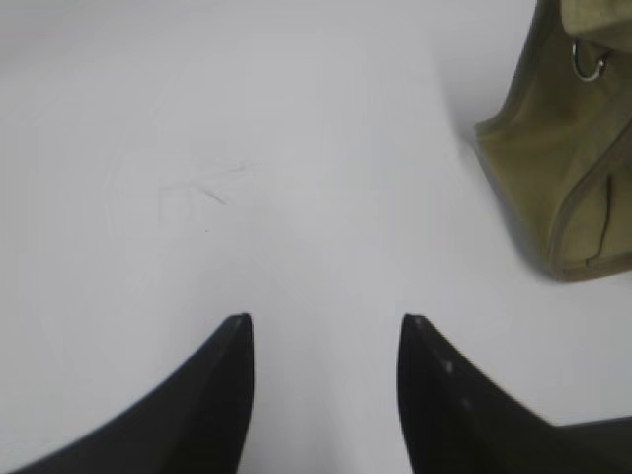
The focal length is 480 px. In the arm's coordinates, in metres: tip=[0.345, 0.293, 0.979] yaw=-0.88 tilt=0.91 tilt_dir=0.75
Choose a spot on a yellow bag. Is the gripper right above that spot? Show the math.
Yellow bag: at (563, 168)
Where the gripper would land: (345, 459)
Gap right in the image ≈ 0.158 m
Gap up in the image ≈ 0.178 m
Image right, in the arm's axes = (cos(yaw), sin(yaw)) = (cos(-0.88), sin(-0.88)) = (0.637, -0.771)
Image up, in the arm's axes = (-sin(yaw), cos(yaw)) = (0.771, 0.637)
Move = gap right * image right + gap up * image up = 0.158 * (0.637, -0.771) + 0.178 * (0.771, 0.637) = (0.238, -0.008) m
New position = tip + move = (0.345, 0.293) + (0.238, -0.008) = (0.583, 0.285) m
Distance to move = sqrt(0.238^2 + (-0.008)^2) = 0.238 m
Lined up (within 0.02 m)? 0.238 >= 0.02, so no
